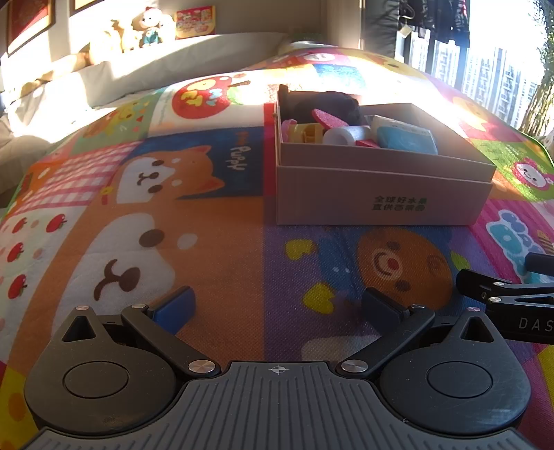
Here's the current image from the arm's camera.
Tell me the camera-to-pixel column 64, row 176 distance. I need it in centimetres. about 31.3 cm
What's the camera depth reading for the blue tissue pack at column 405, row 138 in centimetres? about 19.8 cm
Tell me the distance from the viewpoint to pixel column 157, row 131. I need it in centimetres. about 37.9 cm
